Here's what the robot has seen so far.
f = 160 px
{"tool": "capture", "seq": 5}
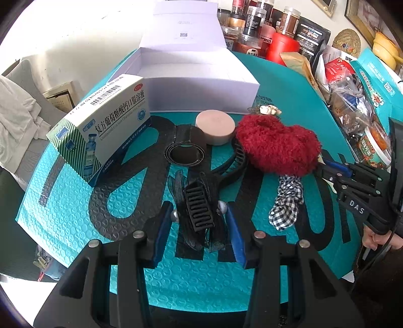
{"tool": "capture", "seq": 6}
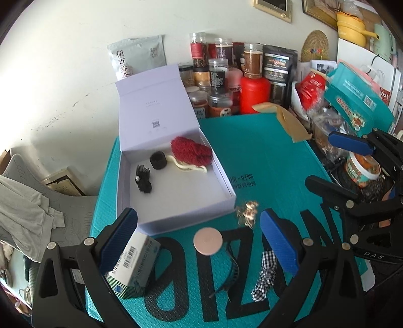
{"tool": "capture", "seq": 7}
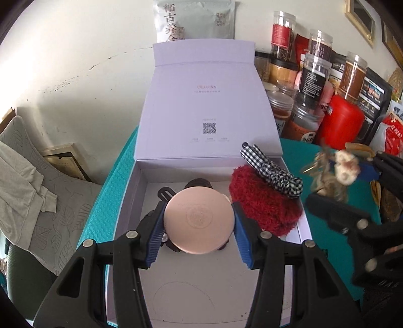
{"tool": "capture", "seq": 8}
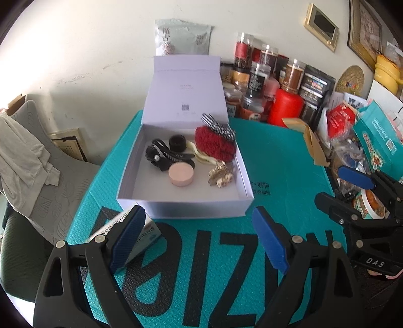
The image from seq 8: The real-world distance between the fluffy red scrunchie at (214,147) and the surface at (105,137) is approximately 64.6 centimeters.
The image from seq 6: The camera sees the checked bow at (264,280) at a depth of 18.0 centimeters.
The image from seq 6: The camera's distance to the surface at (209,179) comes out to 36.2 centimeters.
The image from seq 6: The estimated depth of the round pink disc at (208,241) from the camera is 24.5 centimeters.
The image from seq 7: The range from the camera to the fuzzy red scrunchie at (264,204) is 15.4 centimeters.
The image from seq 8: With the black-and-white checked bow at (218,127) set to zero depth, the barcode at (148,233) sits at -15.0 centimeters.
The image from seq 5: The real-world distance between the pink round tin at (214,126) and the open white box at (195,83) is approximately 6.7 centimeters.
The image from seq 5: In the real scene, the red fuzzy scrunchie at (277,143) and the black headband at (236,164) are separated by 4.9 centimeters, point to point.
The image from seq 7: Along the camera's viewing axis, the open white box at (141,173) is 23.3 centimeters out.
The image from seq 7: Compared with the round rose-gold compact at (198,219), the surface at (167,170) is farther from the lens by 13.5 centimeters.
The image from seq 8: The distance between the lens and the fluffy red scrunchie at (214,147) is 32.1 centimeters.
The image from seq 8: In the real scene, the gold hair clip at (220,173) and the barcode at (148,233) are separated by 18.4 centimeters, point to point.
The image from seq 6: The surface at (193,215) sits 26.1 centimeters from the camera.
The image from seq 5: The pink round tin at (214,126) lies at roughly 18.8 centimeters from the camera.
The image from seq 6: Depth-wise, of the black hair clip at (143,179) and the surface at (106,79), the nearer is the black hair clip at (143,179).
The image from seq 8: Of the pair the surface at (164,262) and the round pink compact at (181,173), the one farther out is the round pink compact at (181,173).
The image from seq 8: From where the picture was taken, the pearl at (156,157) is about 31.8 centimeters away.
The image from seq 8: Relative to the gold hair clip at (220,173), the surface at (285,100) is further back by 8.7 centimeters.
